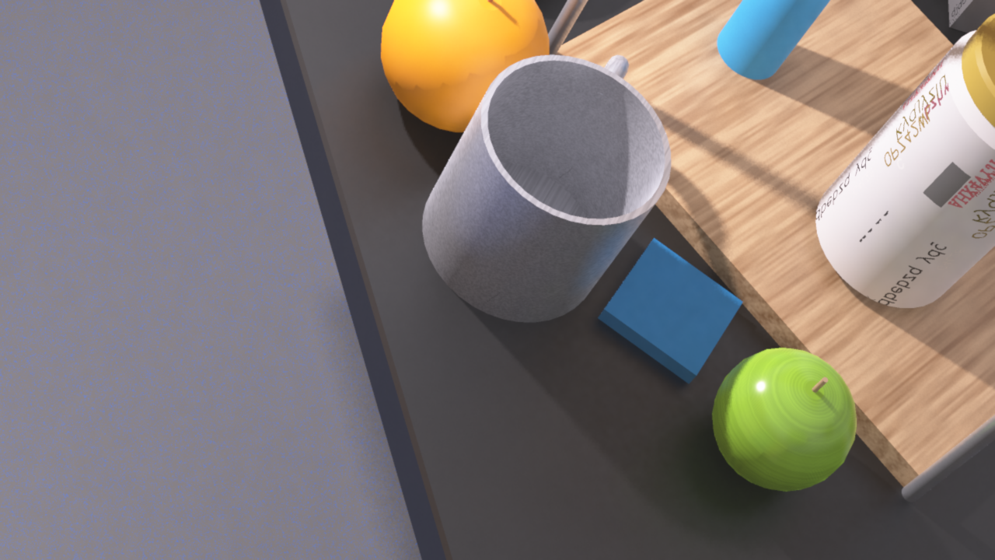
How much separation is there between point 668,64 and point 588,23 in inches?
1.94

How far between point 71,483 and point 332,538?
0.234 m

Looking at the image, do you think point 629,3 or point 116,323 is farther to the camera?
point 116,323

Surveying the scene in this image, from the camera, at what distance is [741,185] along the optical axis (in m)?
0.897

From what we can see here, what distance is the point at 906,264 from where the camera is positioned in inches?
33.55

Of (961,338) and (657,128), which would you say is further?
(961,338)

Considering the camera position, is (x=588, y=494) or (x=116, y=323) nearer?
(x=588, y=494)

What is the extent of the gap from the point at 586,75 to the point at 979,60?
17.1 cm

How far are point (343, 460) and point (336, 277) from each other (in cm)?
19.5

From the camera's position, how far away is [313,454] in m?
1.652

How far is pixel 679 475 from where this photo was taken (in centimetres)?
81.7

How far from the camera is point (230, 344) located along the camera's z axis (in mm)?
1681

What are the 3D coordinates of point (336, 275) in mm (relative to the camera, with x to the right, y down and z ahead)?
(-157, -4, 1757)

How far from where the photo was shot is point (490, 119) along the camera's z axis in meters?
0.823

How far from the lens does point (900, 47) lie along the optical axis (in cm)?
98.5

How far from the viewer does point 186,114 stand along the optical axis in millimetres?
1794

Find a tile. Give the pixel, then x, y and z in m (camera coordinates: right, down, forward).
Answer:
(671, 310), at (0.082, 0.014, 0.851)

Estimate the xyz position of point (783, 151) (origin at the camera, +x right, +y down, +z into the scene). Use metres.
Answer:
(0.146, -0.065, 0.918)
